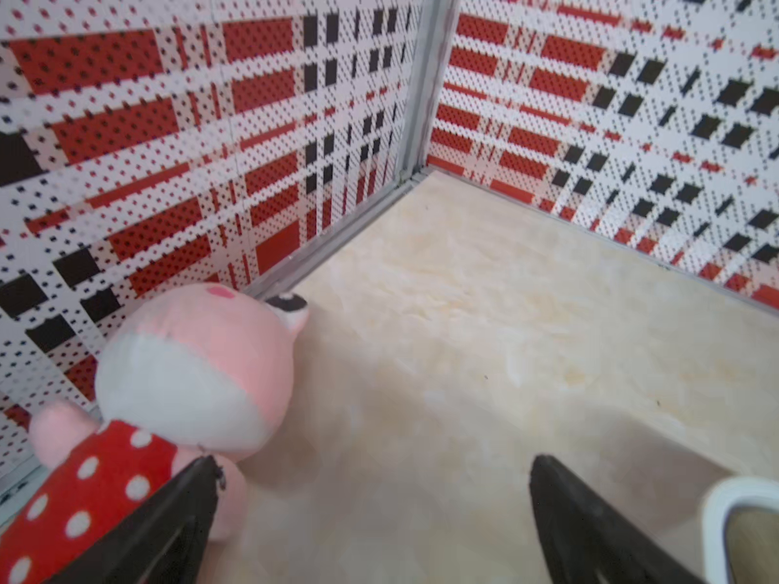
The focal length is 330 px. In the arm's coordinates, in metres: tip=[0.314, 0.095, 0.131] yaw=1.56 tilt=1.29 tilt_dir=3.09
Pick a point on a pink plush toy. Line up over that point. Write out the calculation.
Pink plush toy: at (193, 374)
Where the gripper would land: (339, 562)
Offset right in the image ≈ -0.079 m
Offset up in the image ≈ 0.053 m
Image right, in the arm's axes = (cos(yaw), sin(yaw)) = (cos(1.56), sin(1.56)) = (0.011, 1.000)
Image up, in the arm's axes = (-sin(yaw), cos(yaw)) = (-1.000, 0.011)
Move = offset right · image right + offset up · image up = -0.079 · (0.011, 1.000) + 0.053 · (-1.000, 0.011) = (-0.054, -0.078) m
Goal = tip + move = (0.314, 0.095) + (-0.054, -0.078) = (0.260, 0.017) m
Length of the move = √((-0.054)² + (-0.078)²) = 0.095 m
Lined up already (within 0.02 m)? 0.095 ≥ 0.02, so no
